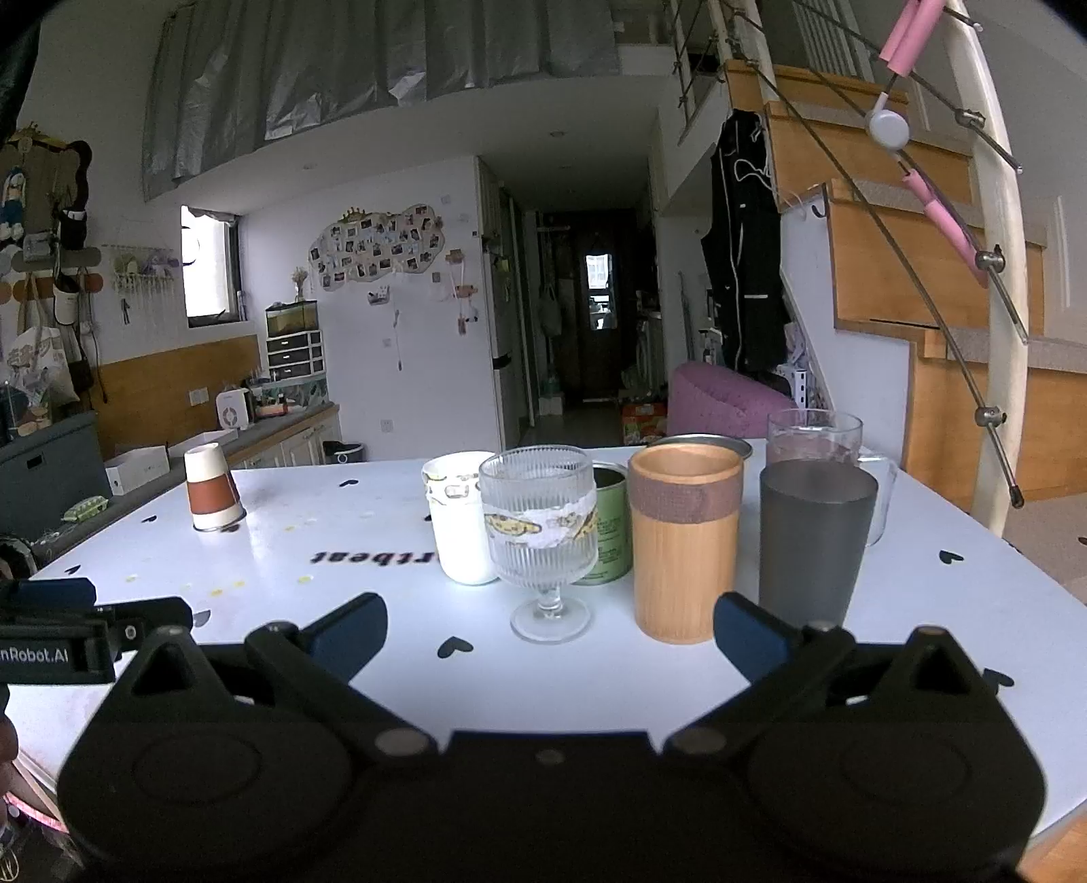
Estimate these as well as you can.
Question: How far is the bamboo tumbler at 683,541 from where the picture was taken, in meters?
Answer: 0.277

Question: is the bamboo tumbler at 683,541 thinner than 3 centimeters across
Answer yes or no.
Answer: no

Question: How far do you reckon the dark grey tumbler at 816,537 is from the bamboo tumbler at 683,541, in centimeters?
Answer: 7.5

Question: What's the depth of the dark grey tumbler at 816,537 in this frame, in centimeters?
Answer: 24.2

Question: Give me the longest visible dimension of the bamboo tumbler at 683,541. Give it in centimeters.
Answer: 13.5

